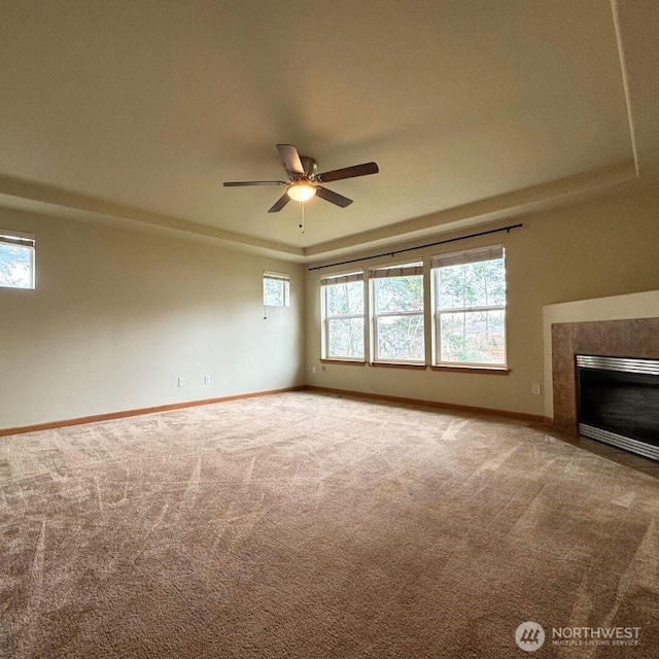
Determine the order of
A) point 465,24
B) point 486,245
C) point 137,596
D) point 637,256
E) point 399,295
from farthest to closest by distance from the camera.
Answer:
1. point 399,295
2. point 486,245
3. point 637,256
4. point 465,24
5. point 137,596

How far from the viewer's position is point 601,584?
1489 millimetres

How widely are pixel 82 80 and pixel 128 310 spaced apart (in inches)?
122

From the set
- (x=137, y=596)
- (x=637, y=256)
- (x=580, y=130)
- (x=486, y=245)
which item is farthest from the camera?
(x=486, y=245)

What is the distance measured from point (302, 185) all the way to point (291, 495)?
2393 millimetres

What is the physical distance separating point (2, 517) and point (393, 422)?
343 cm

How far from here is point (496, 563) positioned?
1.63 meters

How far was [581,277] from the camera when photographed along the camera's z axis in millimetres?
3889

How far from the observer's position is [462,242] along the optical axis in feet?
15.9

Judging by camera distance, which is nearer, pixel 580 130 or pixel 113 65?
pixel 113 65

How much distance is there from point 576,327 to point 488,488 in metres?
2.21

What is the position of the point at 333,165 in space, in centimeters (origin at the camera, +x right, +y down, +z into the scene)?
(3, -149, 325)

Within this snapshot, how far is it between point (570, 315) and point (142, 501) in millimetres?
4179

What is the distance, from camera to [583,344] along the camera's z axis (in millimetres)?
3588

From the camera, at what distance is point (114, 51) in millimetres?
1946

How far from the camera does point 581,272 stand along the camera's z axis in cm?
389

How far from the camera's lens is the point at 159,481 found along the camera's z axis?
8.54ft

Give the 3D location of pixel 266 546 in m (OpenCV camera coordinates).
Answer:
(-0.32, 1.08, 1.79)

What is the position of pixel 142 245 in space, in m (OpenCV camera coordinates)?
(-2.55, -1.14, 4.89)

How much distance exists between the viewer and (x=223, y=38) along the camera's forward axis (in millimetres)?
1871

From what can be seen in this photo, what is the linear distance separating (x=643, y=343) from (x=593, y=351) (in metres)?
0.49

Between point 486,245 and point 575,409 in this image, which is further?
point 486,245

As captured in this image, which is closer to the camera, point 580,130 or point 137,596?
point 137,596
